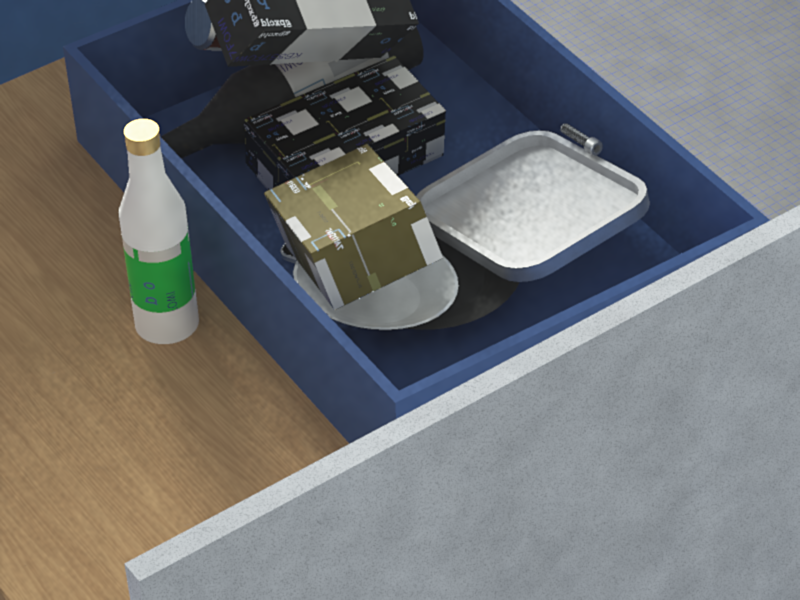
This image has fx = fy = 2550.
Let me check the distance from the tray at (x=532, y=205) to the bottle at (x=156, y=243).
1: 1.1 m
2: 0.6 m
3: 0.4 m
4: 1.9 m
3: 0.4 m
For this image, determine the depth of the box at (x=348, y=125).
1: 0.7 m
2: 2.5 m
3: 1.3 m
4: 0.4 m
2: 2.5 m
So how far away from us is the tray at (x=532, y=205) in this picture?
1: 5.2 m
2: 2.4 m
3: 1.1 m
2: 2.4 m
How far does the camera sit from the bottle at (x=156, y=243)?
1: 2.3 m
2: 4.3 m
1: 2.3 m
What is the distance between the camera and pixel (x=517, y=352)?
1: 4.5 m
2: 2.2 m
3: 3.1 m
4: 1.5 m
2: 2.2 m
